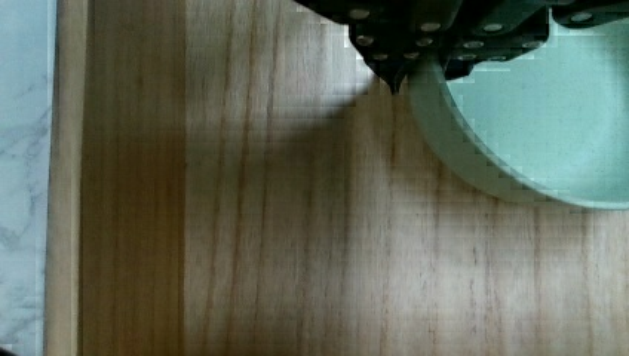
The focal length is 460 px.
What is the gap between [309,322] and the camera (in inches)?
7.63

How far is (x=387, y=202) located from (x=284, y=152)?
0.051m

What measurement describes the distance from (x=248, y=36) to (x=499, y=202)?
0.441 feet

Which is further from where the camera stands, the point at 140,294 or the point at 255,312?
the point at 255,312

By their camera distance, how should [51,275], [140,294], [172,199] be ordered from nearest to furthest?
[51,275]
[140,294]
[172,199]

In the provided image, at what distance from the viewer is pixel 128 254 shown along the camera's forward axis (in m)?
0.144

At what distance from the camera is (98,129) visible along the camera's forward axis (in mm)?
129

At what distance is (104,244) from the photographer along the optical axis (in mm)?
130

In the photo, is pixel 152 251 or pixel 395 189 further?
pixel 395 189

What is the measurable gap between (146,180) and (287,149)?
0.212 ft

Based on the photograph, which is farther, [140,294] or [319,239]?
[319,239]

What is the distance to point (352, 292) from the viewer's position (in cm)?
19.6

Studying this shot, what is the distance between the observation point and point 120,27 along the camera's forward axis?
143 mm

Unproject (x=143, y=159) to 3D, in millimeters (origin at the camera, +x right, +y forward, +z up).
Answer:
(-61, 158, 5)

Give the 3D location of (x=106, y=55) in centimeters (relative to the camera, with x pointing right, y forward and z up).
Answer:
(-6.3, 13.4, 3.4)

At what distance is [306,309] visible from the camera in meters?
0.195

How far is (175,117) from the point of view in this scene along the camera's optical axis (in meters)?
0.191

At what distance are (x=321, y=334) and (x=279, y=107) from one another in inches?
3.94

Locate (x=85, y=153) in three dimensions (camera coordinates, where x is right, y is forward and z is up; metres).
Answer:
(-0.063, 0.122, 0.005)

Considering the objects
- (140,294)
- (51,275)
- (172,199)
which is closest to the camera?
(51,275)

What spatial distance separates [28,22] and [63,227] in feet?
0.619

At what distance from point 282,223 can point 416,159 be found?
6.5cm

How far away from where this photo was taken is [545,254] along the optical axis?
0.645 feet
